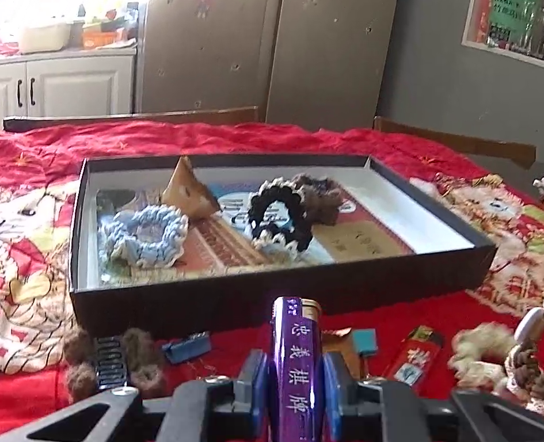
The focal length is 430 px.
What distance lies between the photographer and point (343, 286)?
27.5cm

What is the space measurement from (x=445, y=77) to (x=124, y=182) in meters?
1.331

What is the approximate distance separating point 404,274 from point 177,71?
4.144 feet

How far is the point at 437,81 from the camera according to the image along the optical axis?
4.662 feet

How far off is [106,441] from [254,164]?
0.399 metres

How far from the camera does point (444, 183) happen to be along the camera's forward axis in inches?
22.18

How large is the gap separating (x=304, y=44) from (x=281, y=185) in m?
1.254

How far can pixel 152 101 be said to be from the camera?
1.375 m

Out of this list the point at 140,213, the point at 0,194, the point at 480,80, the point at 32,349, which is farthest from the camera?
the point at 480,80

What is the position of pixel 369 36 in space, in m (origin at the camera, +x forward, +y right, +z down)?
(1.513, 0.365, -0.716)

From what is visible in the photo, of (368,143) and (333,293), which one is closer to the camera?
(333,293)

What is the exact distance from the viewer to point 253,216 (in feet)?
1.170

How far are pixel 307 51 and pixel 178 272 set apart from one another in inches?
53.08

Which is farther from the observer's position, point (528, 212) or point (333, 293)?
point (528, 212)

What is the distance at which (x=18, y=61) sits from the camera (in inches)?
56.28

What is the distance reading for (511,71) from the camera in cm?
111.3

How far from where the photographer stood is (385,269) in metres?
0.282

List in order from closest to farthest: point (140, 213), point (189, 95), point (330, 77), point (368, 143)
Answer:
point (140, 213) < point (368, 143) < point (189, 95) < point (330, 77)

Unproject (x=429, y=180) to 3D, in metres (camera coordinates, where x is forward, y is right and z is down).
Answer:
(0.566, 0.218, -0.059)

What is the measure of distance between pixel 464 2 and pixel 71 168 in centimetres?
139.2

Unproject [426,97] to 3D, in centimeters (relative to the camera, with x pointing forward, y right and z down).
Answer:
(148.1, 56.6, -47.0)

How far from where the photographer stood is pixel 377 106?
175.2 cm

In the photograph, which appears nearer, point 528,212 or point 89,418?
point 89,418
